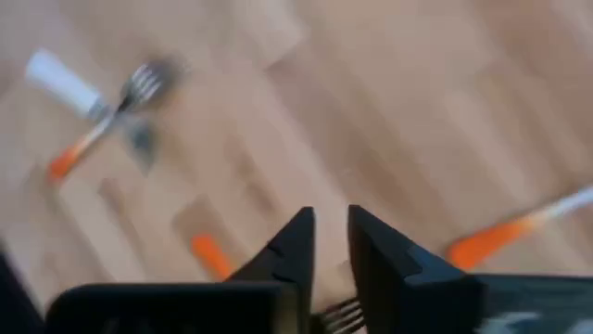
**Question:** Distance and direction, both horizontal and vertical, from the gripper's aim to the orange handle at (x=476, y=246)? Answer in a sentence.
**Answer:** Adjust 9.9 cm right and 5.7 cm down.

**Question:** Given the gripper's current pointing direction, how far ahead of the fingertips is the orange handle at (x=476, y=246)? Answer in a sentence.
**Answer:** It's 6.3 cm.

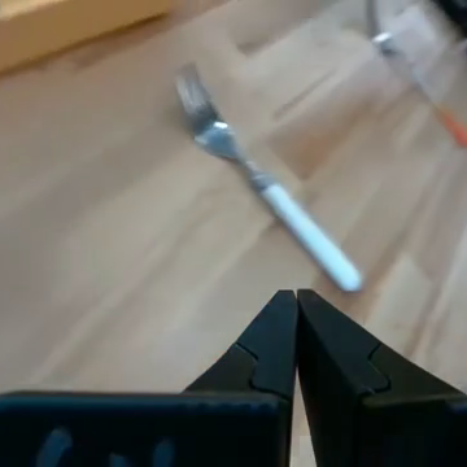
**Question:** Distance and direction, both horizontal and vertical, from the gripper's aim to the fork at (x=213, y=134)? Answer in a sentence.
**Answer:** Adjust 4.0 cm left and 2.7 cm up.

**Question:** Given the gripper's current pointing direction, how far ahead of the fingertips is the fork at (x=213, y=134)? Answer in a sentence.
**Answer:** It's 16.7 cm.

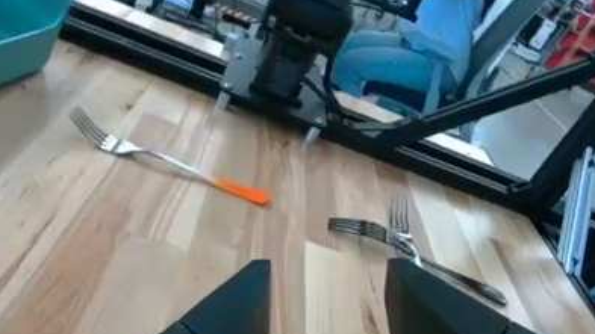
**Question:** Given the gripper's current pointing direction, how far ahead of the fingertips is the orange handle? Answer in a sentence.
**Answer:** It's 30.5 cm.

